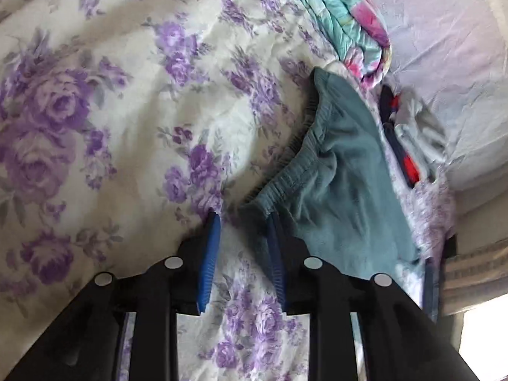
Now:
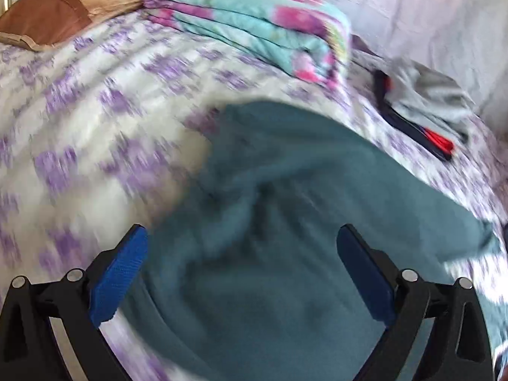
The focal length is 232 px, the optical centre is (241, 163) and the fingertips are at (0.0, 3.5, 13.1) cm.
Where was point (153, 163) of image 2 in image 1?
[271, 94]
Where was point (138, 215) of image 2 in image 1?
[259, 147]
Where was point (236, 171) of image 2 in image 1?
[333, 136]
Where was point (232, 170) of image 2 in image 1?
[331, 134]
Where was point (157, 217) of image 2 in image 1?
[278, 153]
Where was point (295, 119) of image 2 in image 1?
[357, 107]
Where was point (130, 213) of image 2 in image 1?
[255, 141]
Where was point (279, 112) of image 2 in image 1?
[350, 95]
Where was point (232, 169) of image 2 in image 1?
[331, 133]
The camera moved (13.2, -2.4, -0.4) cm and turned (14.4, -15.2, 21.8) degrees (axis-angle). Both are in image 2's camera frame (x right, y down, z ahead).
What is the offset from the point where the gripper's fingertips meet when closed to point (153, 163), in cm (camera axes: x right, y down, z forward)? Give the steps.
Match in image 1: (271, 94)
Lens distortion: small
With the camera's turn undone = (271, 94) rotated by (-14.4, 15.2, -21.8) degrees = (315, 133)
Parallax in x = 315 - 153 = 162 px
Pixels from centre = 315 - 241 = 74 px
Depth = (focal length * move right - pixels from centre * move ahead) / parallax = (232 * 13.2 - 74 * (-0.4)) / 162 = (3062.4 - (-29.6)) / 162 = 3092 / 162 = 19.1 cm
Right of the camera ~ -7.7 cm
Down from the camera ~ 0.1 cm
Offset = (right, down, depth) - fingertips = (-7.7, 0.1, 19.1) - (0.0, 3.5, 13.1) = (-7.7, -3.4, 6.0) cm
If I closed now, would that point be between the fingertips? no
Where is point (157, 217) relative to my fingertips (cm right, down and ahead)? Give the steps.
Match in image 1: (278, 153)
Lens distortion: small
With the camera's turn undone = (278, 153) rotated by (-14.4, 15.2, -21.8) degrees = (350, 186)
Parallax in x = 350 - 157 = 193 px
Pixels from centre = 350 - 241 = 109 px
Depth = (focal length * move right - pixels from centre * move ahead) / parallax = (232 * 13.2 - 109 * (-0.4)) / 193 = (3062.4 - (-43.6)) / 193 = 3106 / 193 = 16.1 cm
Right of the camera ~ -6.3 cm
Down from the camera ~ 4.0 cm
Offset = (right, down, depth) - fingertips = (-6.3, 4.0, 16.1) - (0.0, 3.5, 13.1) = (-6.3, 0.5, 3.0) cm
If I closed now, would that point be between the fingertips? no
